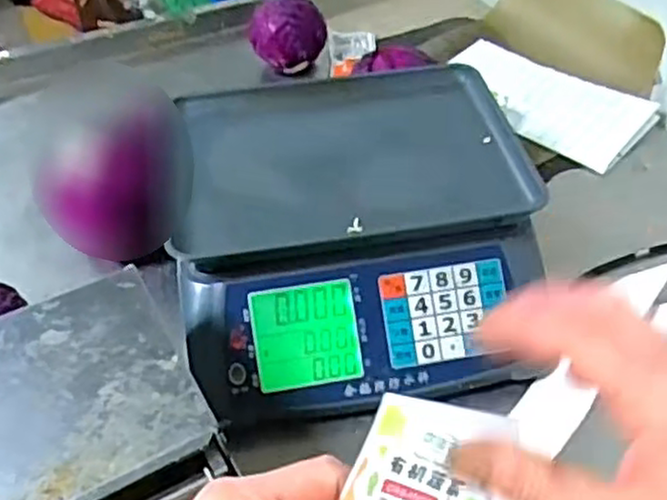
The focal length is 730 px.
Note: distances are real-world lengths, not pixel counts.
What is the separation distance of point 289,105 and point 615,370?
1.864 feet

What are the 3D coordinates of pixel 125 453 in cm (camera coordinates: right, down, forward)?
(-12.4, 12.1, 43.8)

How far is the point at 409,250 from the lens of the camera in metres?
0.627

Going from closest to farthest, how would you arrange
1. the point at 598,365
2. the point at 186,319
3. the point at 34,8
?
the point at 598,365
the point at 186,319
the point at 34,8

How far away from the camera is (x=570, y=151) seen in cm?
86.0

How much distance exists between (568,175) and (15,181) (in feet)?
2.165

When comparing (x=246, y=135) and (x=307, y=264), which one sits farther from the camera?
(x=246, y=135)

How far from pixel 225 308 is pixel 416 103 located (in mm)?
296

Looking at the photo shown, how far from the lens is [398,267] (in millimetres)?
626

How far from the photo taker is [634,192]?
80.9 cm

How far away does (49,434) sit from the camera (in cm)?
44.3

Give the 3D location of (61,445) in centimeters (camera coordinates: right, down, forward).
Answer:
(-16.2, 11.6, 43.9)

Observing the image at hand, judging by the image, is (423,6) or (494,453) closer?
(494,453)

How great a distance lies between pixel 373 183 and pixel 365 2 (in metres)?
0.513

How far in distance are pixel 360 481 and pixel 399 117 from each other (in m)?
0.514

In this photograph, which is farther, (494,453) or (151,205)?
(151,205)

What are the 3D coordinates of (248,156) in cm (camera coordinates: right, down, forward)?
(-8.0, -8.8, 68.7)

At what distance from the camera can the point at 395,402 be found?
0.273 meters

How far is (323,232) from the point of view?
2.053 feet

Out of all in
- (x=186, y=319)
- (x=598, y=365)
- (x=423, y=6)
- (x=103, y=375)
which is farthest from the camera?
(x=423, y=6)

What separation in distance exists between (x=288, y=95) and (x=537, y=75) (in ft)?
1.255

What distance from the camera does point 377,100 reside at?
2.470 ft

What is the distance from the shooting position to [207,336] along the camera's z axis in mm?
618
